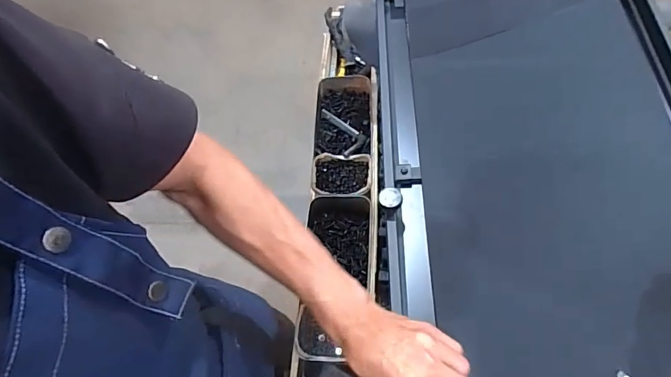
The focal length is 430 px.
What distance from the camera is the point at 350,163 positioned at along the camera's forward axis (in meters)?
0.939

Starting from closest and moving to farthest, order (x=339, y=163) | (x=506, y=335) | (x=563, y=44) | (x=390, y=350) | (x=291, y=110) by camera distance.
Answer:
(x=390, y=350), (x=506, y=335), (x=563, y=44), (x=339, y=163), (x=291, y=110)

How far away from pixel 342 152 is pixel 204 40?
1.526m

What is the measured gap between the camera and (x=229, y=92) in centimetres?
228.5

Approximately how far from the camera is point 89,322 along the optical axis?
0.273 m

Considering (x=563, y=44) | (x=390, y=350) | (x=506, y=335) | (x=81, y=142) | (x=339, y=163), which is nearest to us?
(x=81, y=142)

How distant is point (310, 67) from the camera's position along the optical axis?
2.153 metres

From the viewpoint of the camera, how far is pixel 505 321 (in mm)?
513

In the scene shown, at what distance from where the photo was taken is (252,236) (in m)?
0.432

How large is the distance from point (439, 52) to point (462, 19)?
7.9 cm

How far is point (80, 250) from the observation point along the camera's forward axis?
26.9 centimetres

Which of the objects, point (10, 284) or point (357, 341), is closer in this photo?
point (10, 284)

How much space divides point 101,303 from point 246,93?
6.820 ft

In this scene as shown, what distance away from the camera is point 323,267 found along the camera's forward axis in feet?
1.459

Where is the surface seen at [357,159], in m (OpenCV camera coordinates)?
(0.051, -0.062, 0.926)

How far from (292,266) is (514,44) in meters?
0.549

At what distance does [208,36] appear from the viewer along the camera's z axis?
7.167ft

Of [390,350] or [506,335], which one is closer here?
[390,350]

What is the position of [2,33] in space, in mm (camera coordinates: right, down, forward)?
(-161, -76, 236)

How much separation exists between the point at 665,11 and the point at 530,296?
62.5cm

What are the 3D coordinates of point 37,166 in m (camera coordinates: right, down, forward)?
(-0.155, -0.011, 0.249)

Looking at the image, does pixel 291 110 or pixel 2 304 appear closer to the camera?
pixel 2 304

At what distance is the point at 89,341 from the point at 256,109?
6.875 ft
